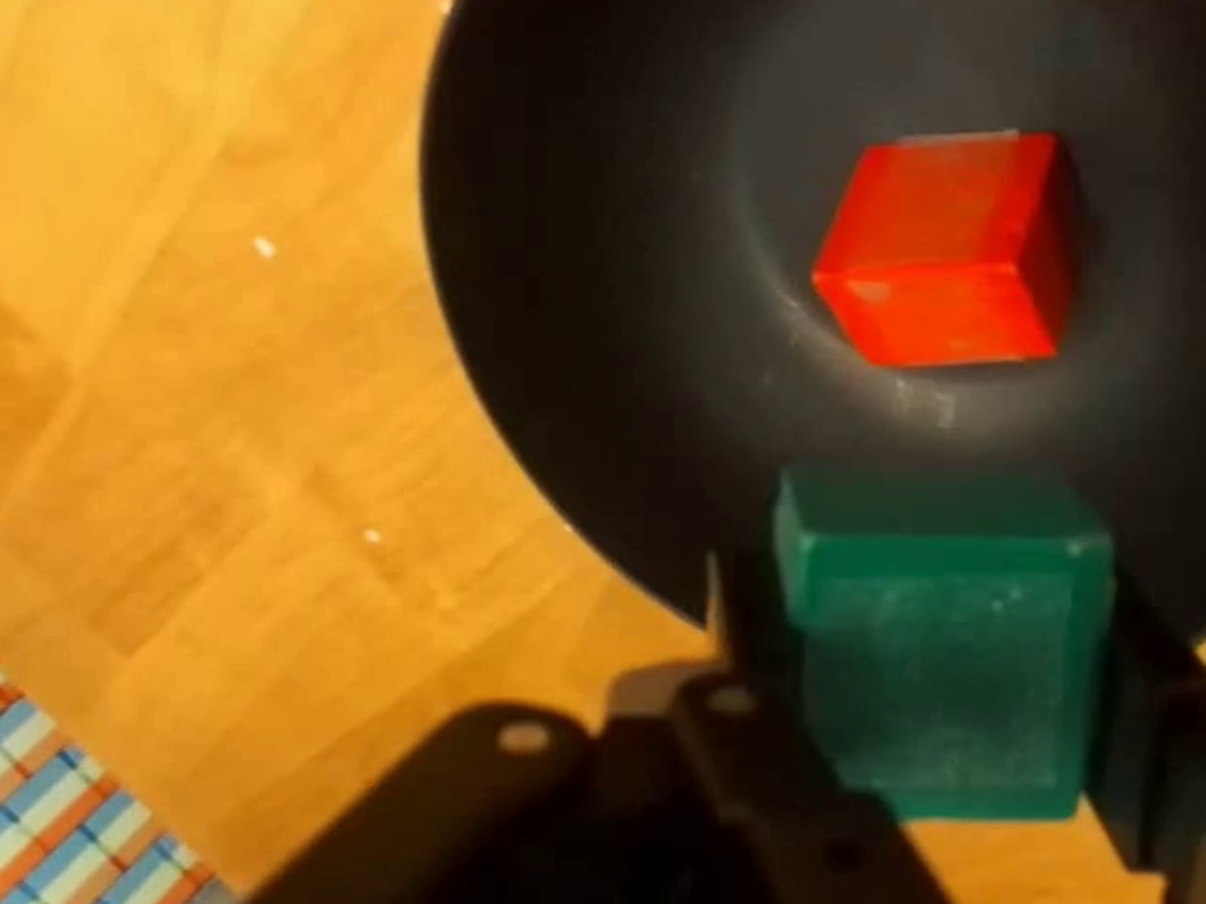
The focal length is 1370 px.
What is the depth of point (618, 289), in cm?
29.8
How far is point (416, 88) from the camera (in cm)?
33.1
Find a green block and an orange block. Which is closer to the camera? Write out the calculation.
Green block: at (955, 684), depth ≈ 14.5 cm
Orange block: at (946, 249), depth ≈ 25.3 cm
Compare the depths: 14.5 < 25.3
Closer: green block
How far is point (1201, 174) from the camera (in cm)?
25.4
